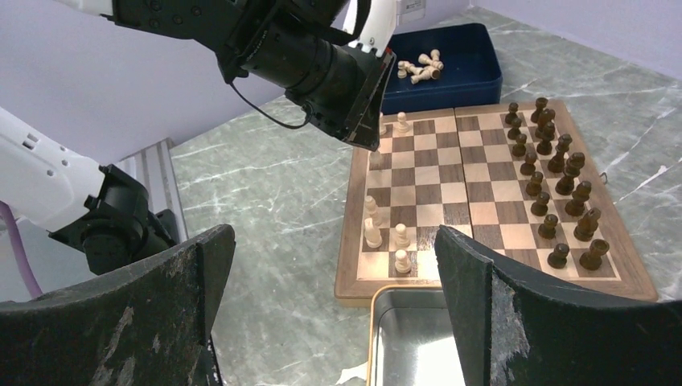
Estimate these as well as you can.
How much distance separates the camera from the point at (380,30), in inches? 12.5
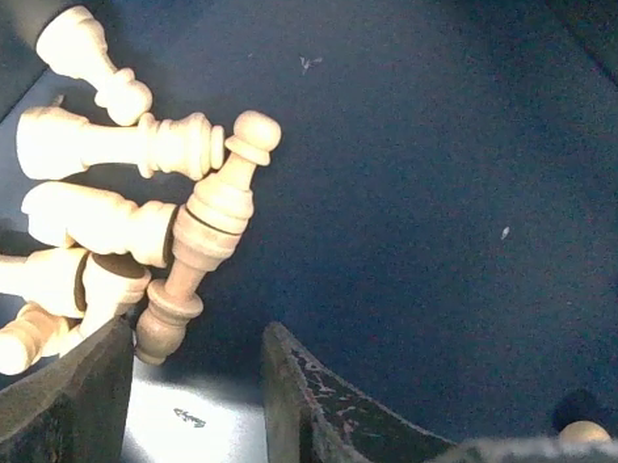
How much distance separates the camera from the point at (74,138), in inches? 5.0
